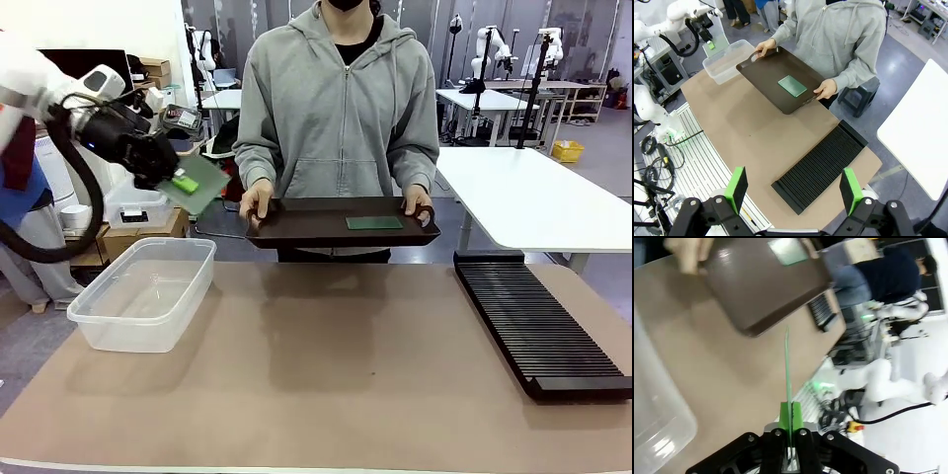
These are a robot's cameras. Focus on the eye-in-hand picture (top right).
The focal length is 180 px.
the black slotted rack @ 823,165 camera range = 790 mm
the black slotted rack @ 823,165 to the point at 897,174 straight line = 1341 mm
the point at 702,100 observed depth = 968 mm
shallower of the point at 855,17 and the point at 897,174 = the point at 855,17
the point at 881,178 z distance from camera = 1180 mm
